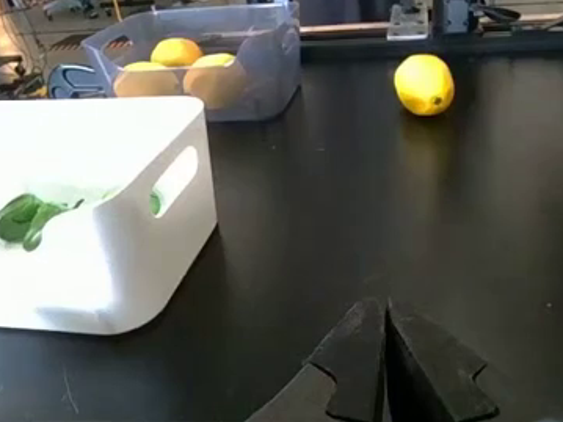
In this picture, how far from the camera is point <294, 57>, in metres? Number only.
0.531
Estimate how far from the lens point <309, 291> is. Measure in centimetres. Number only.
28.2
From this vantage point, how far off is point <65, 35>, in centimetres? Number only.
438.5
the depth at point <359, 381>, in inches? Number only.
2.6
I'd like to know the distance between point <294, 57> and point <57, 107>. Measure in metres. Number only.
0.252
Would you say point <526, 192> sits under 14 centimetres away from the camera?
No
